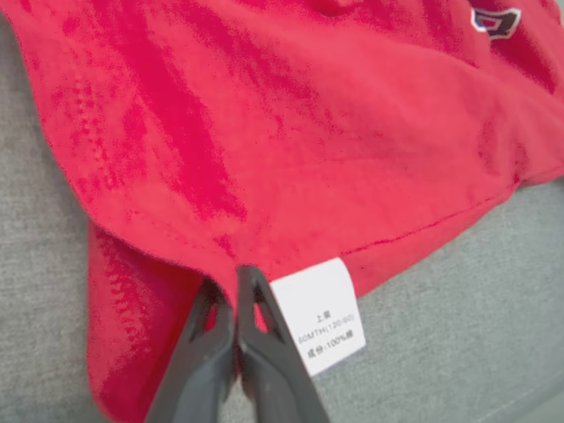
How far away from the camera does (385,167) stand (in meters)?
0.167

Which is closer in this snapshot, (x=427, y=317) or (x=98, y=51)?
(x=98, y=51)

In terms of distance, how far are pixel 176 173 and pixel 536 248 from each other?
0.663 ft

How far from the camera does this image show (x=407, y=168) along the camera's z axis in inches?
6.83

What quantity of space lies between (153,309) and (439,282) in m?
0.126

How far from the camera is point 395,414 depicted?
0.149 meters

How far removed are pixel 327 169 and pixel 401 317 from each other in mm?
65

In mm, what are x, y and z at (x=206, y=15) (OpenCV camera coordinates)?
(-23, -60, 131)

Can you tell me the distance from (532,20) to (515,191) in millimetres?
103

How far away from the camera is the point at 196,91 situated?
13.0 centimetres

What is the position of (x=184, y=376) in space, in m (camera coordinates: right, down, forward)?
(-0.017, 0.029, 0.069)

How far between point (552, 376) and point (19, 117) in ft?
0.826

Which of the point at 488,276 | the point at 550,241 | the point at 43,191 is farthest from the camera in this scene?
the point at 550,241

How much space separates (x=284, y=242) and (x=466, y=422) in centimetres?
11.0

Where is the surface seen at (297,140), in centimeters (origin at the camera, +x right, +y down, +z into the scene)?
(0.5, -2.5, 14.8)

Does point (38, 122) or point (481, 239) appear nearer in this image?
point (38, 122)

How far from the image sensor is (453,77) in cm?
19.3

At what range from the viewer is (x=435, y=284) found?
0.180 metres

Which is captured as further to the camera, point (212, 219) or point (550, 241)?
point (550, 241)

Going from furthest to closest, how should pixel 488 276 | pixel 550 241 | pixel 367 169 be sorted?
pixel 550 241
pixel 488 276
pixel 367 169

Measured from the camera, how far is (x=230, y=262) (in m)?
0.112

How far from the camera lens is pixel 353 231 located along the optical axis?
0.495 ft

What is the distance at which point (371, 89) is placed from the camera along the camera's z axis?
0.528 feet
